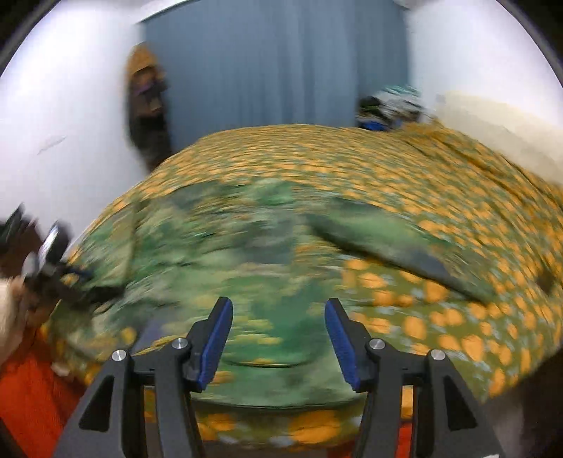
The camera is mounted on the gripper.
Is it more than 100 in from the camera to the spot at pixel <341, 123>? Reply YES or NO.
NO

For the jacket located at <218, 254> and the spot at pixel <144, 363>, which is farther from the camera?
the jacket located at <218, 254>

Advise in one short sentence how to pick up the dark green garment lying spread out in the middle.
Pinch a fold of the fabric firmly and lift it slowly so that it doesn't drag the cover beneath.

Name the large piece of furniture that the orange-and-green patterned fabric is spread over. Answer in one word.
Bed

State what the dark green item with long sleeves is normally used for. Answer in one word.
Wearing

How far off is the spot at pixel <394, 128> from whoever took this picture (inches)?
roughly 72.3 in

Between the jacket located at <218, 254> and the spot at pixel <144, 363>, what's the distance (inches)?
roughly 12.2 in

